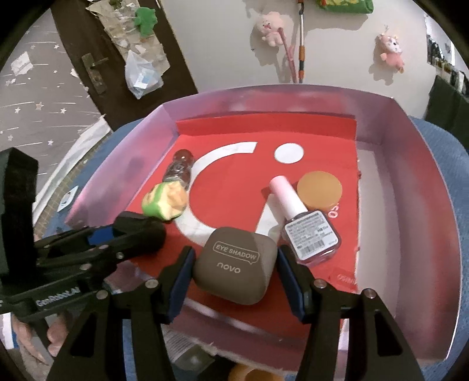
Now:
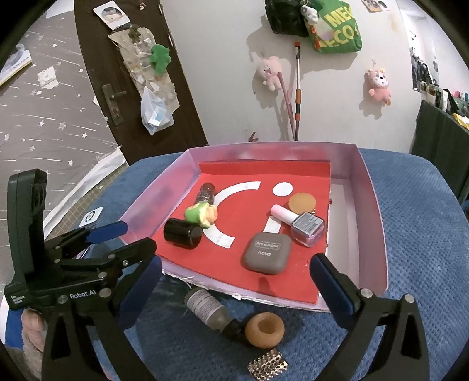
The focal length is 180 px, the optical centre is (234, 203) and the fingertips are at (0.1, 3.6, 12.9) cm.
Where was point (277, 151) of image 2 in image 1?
[280, 99]
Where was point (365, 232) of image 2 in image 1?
[408, 225]
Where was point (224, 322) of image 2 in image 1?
[202, 364]
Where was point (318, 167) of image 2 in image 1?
[339, 125]
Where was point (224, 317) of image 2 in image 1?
[201, 359]
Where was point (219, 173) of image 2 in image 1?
[201, 133]
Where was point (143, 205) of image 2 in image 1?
[106, 184]
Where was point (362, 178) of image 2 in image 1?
[403, 143]
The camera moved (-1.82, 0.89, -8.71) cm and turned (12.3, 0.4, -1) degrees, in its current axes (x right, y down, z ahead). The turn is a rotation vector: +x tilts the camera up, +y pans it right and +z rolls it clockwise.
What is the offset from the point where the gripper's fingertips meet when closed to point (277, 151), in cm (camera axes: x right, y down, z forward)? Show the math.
Same point in image 1: (280, 99)
Lens distortion: too large to triangulate
Estimated depth ≈ 28.1 cm
Right of the camera ≈ 7.0 cm
Down from the camera ≈ -8.5 cm
From the fingertips = (right, down, depth) - fingertips = (7.0, -8.5, 28.1) - (0.1, 3.6, 12.9) = (6.9, -12.1, 15.2) cm
Would closing now pinch that exact spot? no
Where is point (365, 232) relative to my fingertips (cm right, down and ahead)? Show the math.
Same point in image 1: (408, 225)
Lens distortion: too large to triangulate
Estimated depth ≈ 16.2 cm
Right of the camera ≈ 14.7 cm
Down from the camera ≈ 3.3 cm
From the fingertips = (right, down, depth) - fingertips = (14.7, 3.3, 16.2) - (0.1, 3.6, 12.9) = (14.6, -0.3, 3.3) cm
Would closing now pinch that exact spot? no
